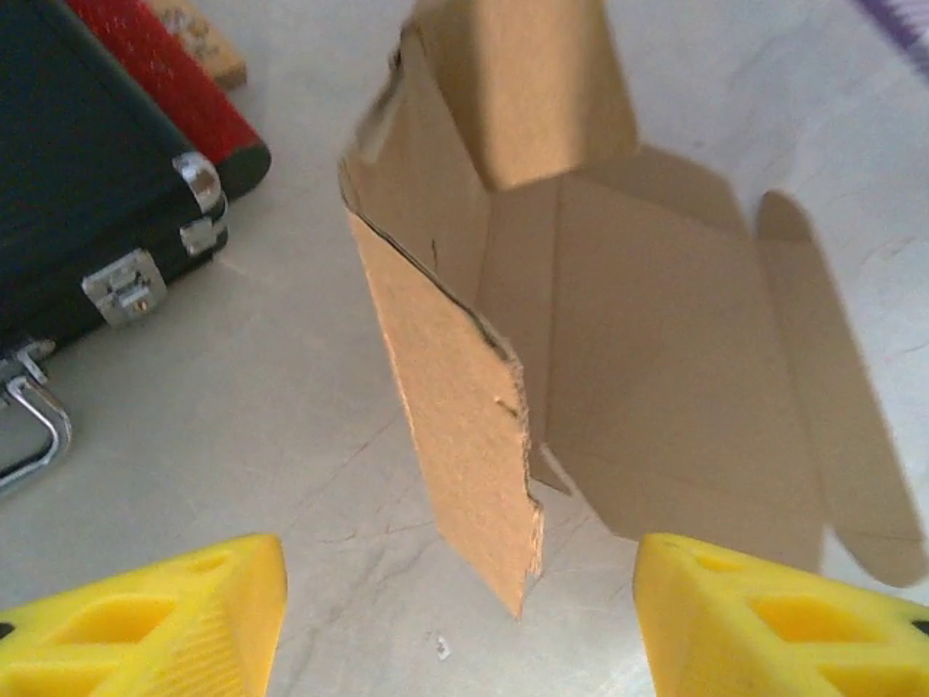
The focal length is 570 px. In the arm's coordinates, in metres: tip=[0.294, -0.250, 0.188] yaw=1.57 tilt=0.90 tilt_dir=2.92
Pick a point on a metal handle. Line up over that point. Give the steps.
Metal handle: at (23, 388)
Spot straight below the gripper: (356, 586)
Error right in the picture ≈ -0.131 m
Error up in the picture ≈ 0.067 m
Picture right, in the arm's axes = (cos(yaw), sin(yaw)) = (cos(1.57), sin(1.57)) = (0.001, 1.000)
Picture up, in the arm's axes = (-sin(yaw), cos(yaw)) = (-1.000, 0.001)
Move = error right × picture right + error up × picture up = -0.131 × (0.001, 1.000) + 0.067 × (-1.000, 0.001) = (-0.067, -0.131) m
New position = tip + move = (0.294, -0.250) + (-0.067, -0.131) = (0.227, -0.381) m
Distance to move = √((-0.067)² + (-0.131)²) = 0.147 m
Lined up before the move (within 0.02 m)? 0.147 ≥ 0.02, so no
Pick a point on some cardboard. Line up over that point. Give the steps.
Cardboard: at (585, 308)
Spot straight below the gripper: (356, 586)
Error right in the picture ≈ 0.114 m
Error up in the picture ≈ 0.141 m
Picture right, in the arm's axes = (cos(yaw), sin(yaw)) = (cos(1.57), sin(1.57)) = (0.001, 1.000)
Picture up, in the arm's axes = (-sin(yaw), cos(yaw)) = (-1.000, 0.001)
Move = error right × picture right + error up × picture up = 0.114 × (0.001, 1.000) + 0.141 × (-1.000, 0.001) = (-0.141, 0.114) m
New position = tip + move = (0.294, -0.250) + (-0.141, 0.114) = (0.153, -0.136) m
Distance to move = √((-0.141)² + 0.114²) = 0.181 m
Lined up before the move (within 0.02 m)? 0.181 ≥ 0.02, so no
